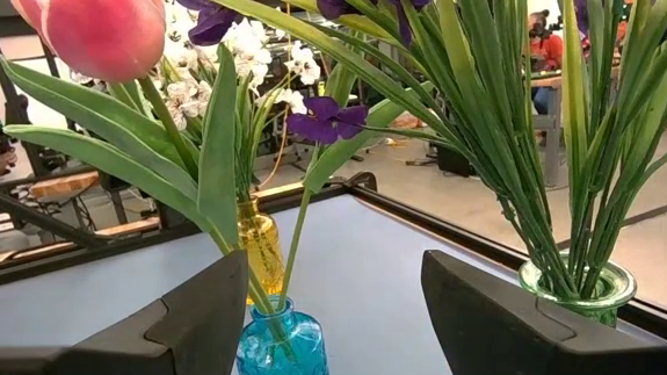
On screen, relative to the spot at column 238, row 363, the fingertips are higher.
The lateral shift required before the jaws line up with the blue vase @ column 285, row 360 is 2.7 cm left.
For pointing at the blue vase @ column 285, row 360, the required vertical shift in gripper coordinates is down.
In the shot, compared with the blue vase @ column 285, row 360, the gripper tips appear higher.
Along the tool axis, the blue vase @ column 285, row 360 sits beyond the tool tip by 10.3 cm.
